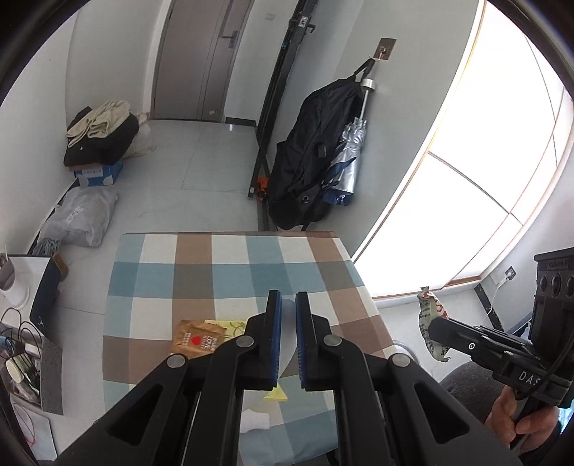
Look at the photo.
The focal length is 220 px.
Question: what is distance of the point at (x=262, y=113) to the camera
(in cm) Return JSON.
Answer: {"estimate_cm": 188.4}

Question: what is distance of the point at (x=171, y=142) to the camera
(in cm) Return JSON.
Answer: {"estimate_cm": 149.9}

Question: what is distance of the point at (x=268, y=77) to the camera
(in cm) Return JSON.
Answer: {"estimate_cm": 179.1}

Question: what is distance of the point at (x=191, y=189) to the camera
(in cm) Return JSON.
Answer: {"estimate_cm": 114.3}

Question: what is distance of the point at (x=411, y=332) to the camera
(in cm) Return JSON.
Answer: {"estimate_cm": 86.4}

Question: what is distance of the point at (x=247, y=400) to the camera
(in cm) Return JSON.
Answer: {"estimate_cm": 11.4}

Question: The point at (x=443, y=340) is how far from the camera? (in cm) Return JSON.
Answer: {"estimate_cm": 11.7}

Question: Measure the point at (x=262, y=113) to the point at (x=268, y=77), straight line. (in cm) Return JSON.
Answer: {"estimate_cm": 44.8}

